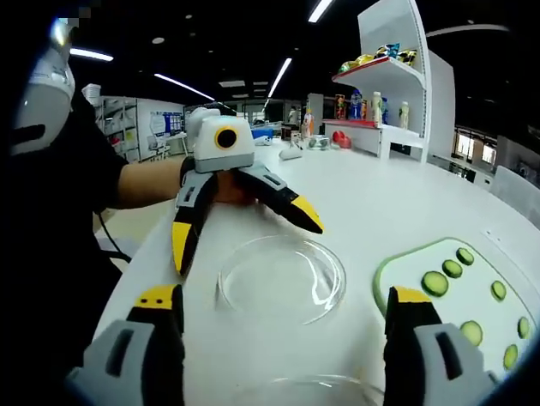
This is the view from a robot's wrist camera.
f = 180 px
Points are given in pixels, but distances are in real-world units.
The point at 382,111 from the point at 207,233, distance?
About 48.4 inches apart.
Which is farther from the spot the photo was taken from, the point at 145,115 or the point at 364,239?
the point at 145,115
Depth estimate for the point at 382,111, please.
It's about 35.4 inches away.
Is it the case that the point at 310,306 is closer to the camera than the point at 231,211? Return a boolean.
True
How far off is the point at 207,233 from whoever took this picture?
The point at 207,233 sits about 8.9 inches away.
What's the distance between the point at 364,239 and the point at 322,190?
Just about 6.7 inches.
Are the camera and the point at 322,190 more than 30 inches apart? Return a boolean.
False
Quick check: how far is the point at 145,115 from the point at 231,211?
254.8 inches or so.
